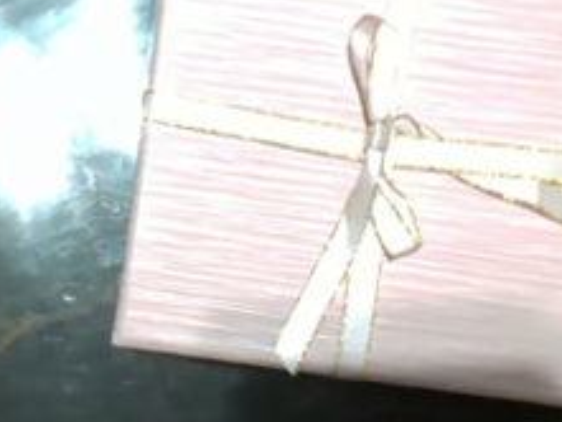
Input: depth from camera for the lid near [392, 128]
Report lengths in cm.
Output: 37.8
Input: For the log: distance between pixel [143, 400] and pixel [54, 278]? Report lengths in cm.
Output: 5.6
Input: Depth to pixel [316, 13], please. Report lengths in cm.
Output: 37.7
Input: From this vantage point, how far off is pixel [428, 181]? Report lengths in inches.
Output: 15.0
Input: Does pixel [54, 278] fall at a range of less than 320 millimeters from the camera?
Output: no
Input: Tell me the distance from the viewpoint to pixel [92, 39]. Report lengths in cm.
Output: 41.8
